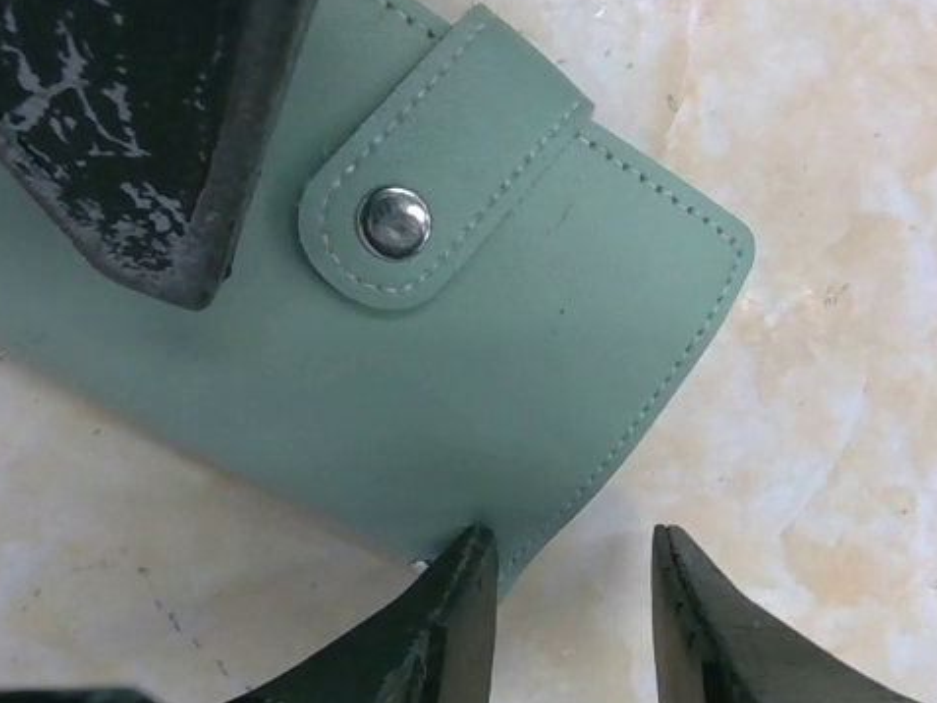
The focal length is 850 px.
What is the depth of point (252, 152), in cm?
8.2
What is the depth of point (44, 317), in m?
0.133
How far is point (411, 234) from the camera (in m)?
0.131
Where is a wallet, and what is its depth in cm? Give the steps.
Position in the image: (423, 389)
Endpoints: (206, 458), (440, 22)
Apparent span = sqrt((440 - 206)^2 + (458 - 22)^2) = 495 px
Physical span ≈ 8.1 cm
Depth = focal length * physical span / apparent span = 850 * 8.1 / 495 = 13.9 cm
